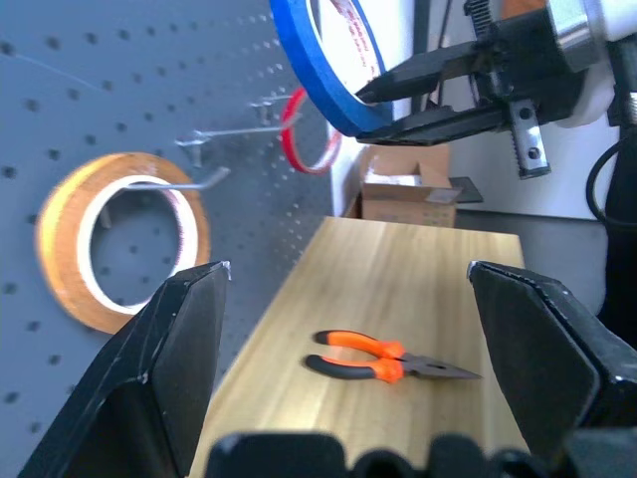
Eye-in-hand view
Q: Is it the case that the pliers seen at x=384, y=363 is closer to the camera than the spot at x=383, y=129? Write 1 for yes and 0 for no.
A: 0
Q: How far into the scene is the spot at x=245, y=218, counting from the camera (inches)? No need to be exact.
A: Approximately 15 inches.
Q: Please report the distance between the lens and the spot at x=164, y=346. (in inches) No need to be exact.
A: It's about 3 inches away.
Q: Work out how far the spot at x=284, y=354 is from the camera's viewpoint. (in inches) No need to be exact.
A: I'd estimate 16 inches.
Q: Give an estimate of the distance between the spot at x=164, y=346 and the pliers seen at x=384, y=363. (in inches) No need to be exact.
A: ~13 inches
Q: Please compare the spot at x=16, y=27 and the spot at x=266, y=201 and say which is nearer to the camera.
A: Looks like the spot at x=16, y=27.
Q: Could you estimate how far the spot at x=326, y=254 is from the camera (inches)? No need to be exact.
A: About 22 inches from the camera.
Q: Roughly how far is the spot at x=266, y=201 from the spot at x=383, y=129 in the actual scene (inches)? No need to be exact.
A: Roughly 9 inches in a straight line.
